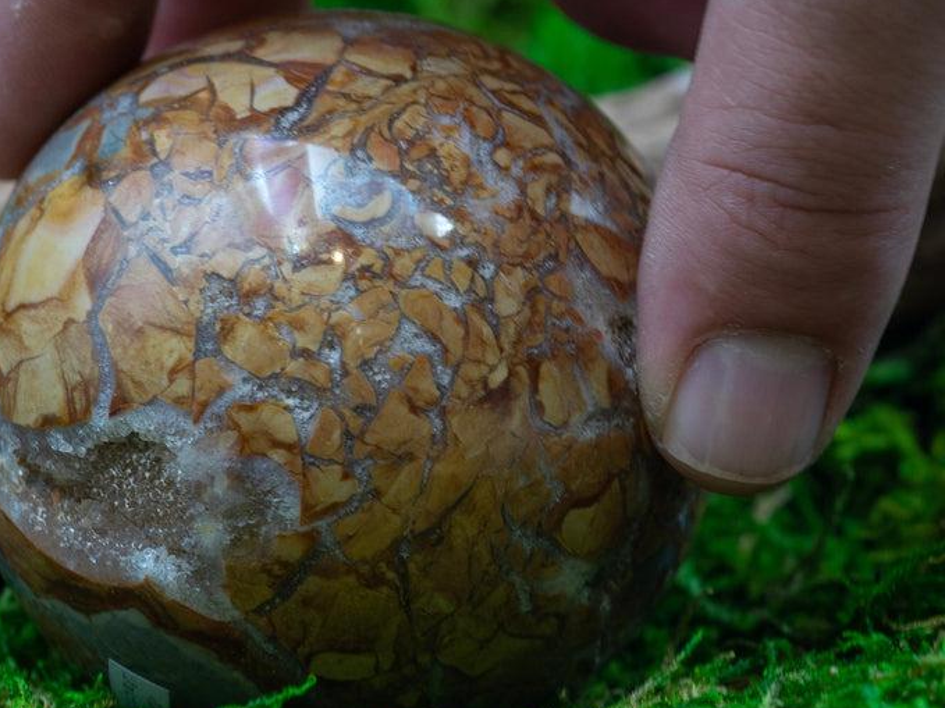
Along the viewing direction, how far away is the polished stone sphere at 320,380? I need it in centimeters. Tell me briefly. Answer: Close to 19.5 centimeters.
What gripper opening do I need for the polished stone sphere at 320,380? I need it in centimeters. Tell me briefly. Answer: It's about 7.0 centimeters across.
